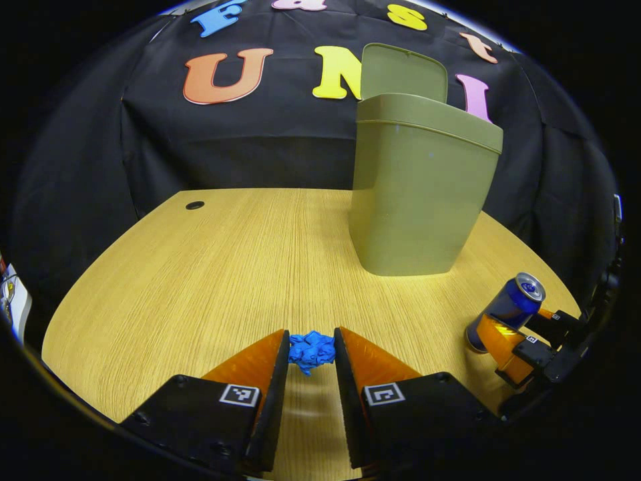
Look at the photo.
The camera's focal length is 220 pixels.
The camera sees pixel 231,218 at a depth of 42 cm.
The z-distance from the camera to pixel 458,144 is 18 cm.
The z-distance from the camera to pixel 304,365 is 12 cm.
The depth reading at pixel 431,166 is 20 cm.
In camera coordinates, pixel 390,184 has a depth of 22 cm.
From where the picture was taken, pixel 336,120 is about 55 cm away.
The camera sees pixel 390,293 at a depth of 27 cm.
